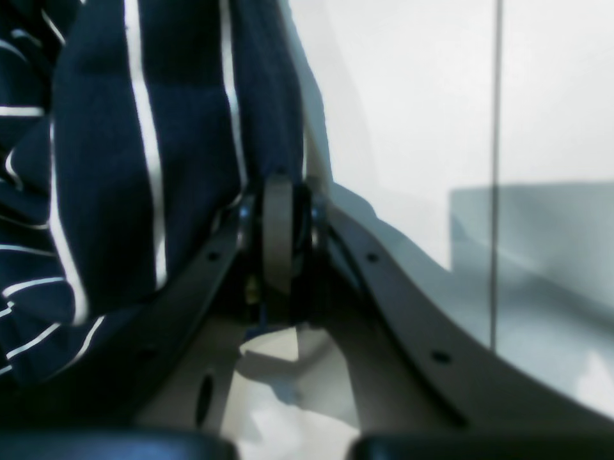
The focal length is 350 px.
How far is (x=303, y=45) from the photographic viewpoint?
0.372ft

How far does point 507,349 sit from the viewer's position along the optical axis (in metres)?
0.109

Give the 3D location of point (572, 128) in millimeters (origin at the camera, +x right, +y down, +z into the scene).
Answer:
(66, -25, 89)

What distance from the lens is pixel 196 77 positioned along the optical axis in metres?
0.110

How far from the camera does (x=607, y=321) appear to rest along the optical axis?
9.6 cm

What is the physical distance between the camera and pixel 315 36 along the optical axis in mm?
113

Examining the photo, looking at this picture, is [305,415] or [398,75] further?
[305,415]

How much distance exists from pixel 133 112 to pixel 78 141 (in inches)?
0.73

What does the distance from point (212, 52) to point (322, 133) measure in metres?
0.043

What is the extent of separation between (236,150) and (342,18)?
0.053 meters

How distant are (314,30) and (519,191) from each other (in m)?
0.079

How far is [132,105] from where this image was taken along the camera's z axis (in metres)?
0.105

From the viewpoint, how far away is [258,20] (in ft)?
0.362

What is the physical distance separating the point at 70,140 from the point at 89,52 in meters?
0.027

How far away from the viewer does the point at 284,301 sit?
0.097 metres

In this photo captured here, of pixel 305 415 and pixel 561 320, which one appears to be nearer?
pixel 561 320

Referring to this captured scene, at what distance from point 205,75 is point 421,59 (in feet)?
0.216

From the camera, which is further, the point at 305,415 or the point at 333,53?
the point at 305,415

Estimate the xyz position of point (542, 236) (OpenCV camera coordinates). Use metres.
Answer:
(0.065, 0.002, 0.099)

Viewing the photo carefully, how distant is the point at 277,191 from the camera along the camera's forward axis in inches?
3.83

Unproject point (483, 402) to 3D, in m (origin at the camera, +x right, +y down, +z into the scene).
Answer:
(0.024, 0.024, 0.049)
